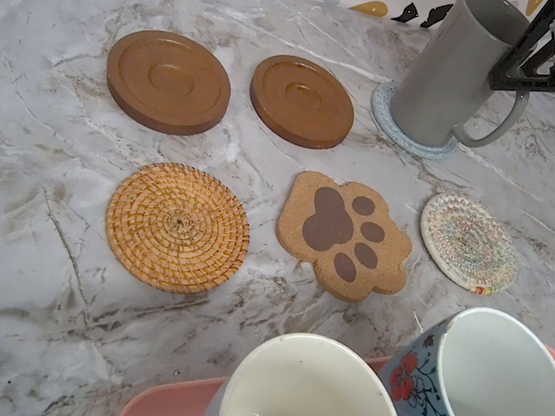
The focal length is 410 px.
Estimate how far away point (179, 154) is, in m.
0.344
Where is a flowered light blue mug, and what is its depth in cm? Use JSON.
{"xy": [496, 391], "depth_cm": 24.4}
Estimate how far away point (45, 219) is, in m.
0.284
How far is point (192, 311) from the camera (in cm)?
28.9
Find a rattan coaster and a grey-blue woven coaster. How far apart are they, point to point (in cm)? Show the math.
Rattan coaster: pixel (175, 224), depth ≈ 30.8 cm
Grey-blue woven coaster: pixel (383, 123), depth ≈ 44.1 cm
Difference across the image ≈ 22.8 cm
Depth difference = 44.1 - 30.8 = 13.3 cm
Distance = √(difference across the image² + depth difference²) = √(22.8² + 13.3²) = 26.4 cm
